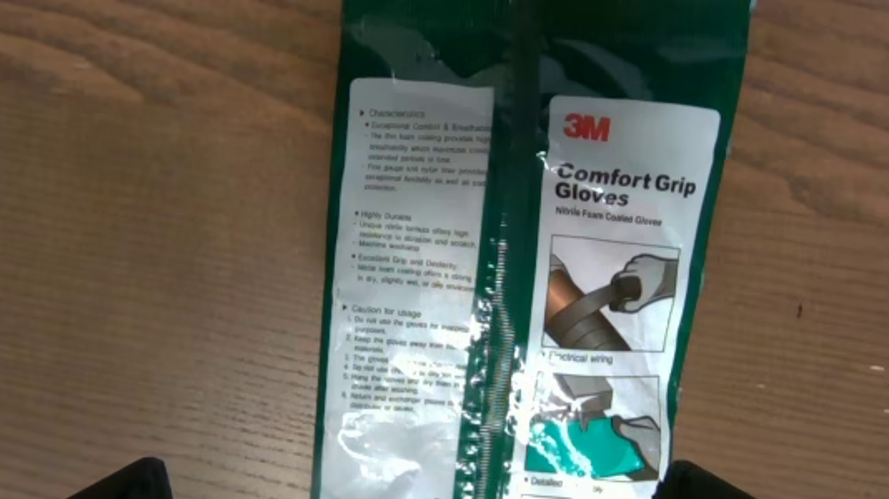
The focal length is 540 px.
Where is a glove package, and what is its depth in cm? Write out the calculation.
Pixel: (535, 113)
Opposite edges: (327, 286), (693, 309)
Size in the image = √((693 − 327)² + (309 − 286)²) = 367 px
Physical size ≈ 13.3 cm
Distance = focal length × physical size / size in the image = 540 × 13.3 / 367 = 19.6 cm
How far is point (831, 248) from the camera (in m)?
0.199
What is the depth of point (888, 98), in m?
0.193
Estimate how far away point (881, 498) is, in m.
0.210
